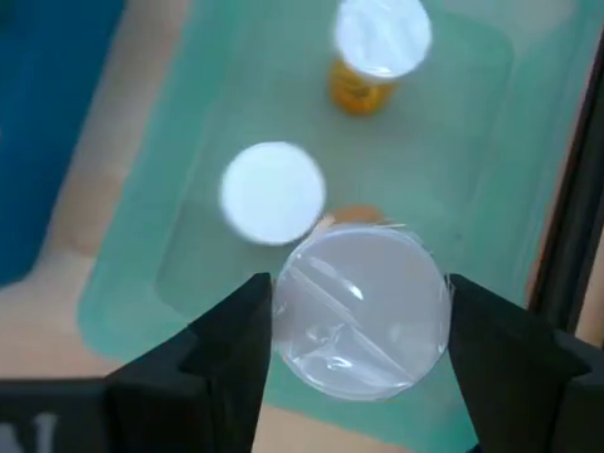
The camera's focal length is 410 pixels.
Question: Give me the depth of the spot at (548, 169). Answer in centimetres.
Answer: approx. 25.5 centimetres

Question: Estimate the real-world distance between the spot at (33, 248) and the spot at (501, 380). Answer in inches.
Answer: approx. 9.5 inches

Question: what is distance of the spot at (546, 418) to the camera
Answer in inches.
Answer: approx. 2.4 inches

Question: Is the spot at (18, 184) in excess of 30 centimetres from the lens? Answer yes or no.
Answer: no

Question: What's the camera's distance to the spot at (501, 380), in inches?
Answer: approx. 2.9 inches

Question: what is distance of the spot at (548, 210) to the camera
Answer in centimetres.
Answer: approx. 25.3 centimetres

